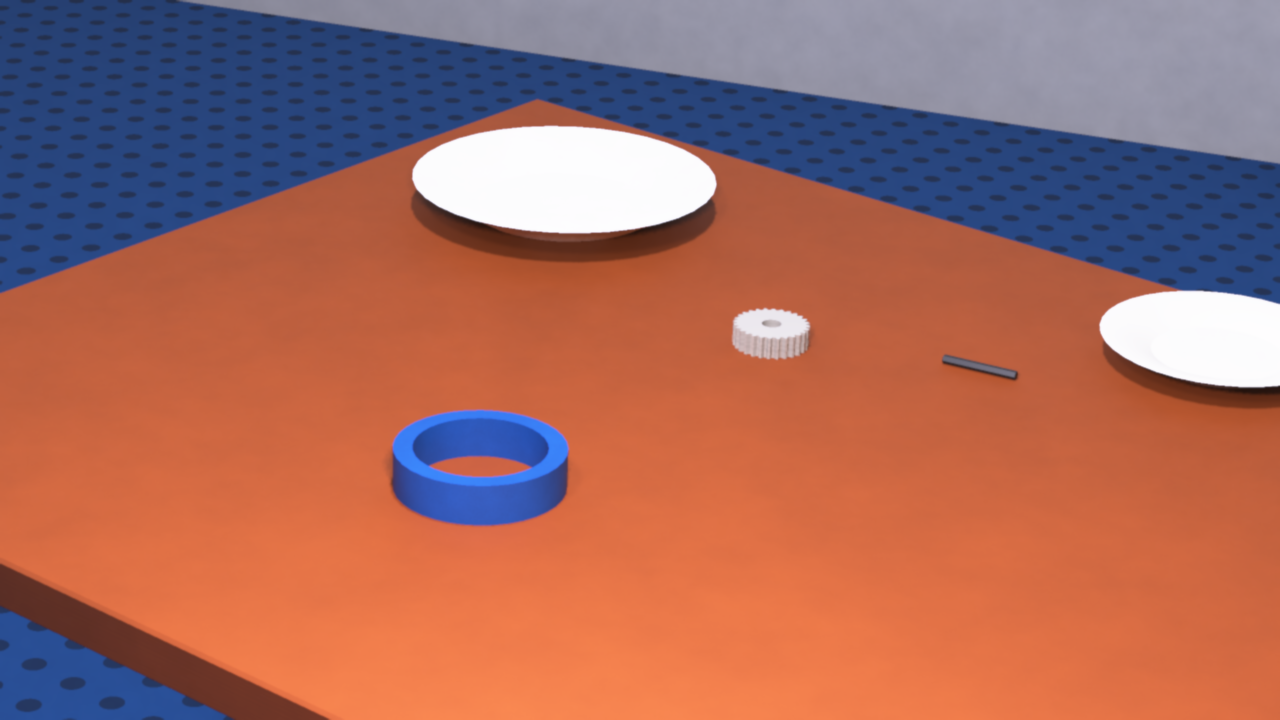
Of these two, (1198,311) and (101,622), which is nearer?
(101,622)

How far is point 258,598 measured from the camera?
5.013ft

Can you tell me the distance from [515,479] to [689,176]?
513 mm

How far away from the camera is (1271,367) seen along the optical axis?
1.84m

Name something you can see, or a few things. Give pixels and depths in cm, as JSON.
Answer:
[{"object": "plate", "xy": [1199, 337], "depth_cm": 187.9}]

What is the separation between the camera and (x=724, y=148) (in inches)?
163.32

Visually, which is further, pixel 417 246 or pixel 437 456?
pixel 417 246

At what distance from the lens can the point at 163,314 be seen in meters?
1.86

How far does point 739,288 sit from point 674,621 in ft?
1.49

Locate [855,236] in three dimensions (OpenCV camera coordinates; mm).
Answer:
(148, -85, 2029)

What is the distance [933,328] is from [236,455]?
0.47 meters

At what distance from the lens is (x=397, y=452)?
1.64 metres

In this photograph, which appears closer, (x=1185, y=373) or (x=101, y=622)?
(x=101, y=622)

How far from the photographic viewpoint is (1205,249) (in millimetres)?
3859

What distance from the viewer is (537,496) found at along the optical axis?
162.0cm

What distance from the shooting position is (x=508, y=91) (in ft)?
14.24

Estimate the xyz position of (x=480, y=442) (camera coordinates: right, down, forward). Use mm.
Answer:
(-91, 47, 1688)

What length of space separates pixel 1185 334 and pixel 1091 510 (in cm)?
26.4
